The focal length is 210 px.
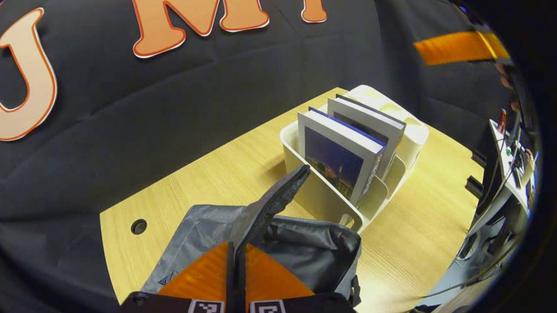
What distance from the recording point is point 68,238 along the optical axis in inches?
14.71

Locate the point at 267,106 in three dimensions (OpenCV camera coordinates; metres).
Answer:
(-0.034, -0.207, 0.722)

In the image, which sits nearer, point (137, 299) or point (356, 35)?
point (137, 299)

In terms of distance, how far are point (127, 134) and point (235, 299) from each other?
1.707ft

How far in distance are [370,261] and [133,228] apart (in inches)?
24.81

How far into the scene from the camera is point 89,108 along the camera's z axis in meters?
0.298

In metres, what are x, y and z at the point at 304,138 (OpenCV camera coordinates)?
(0.053, -0.043, 0.418)

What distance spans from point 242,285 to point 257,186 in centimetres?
48.3

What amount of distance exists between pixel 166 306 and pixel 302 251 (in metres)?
0.360

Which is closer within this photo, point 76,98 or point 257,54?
point 76,98

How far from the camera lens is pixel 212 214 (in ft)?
1.475

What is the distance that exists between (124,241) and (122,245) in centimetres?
1.7

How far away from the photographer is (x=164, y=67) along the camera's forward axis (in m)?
0.382

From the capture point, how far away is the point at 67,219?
0.363 m

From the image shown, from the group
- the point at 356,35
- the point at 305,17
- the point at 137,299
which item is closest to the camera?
the point at 137,299

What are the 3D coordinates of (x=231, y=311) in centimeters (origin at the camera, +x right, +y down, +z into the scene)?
(-1.4, 7.2, 5.9)

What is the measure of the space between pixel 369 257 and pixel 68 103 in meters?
0.767

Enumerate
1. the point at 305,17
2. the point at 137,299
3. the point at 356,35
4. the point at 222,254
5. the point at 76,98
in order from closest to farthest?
the point at 137,299
the point at 222,254
the point at 76,98
the point at 305,17
the point at 356,35

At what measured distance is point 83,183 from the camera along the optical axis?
1.234 feet

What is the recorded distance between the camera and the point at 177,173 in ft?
2.000

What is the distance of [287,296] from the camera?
7.5 centimetres

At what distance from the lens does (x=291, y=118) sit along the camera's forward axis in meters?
0.794

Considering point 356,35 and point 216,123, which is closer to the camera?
point 216,123
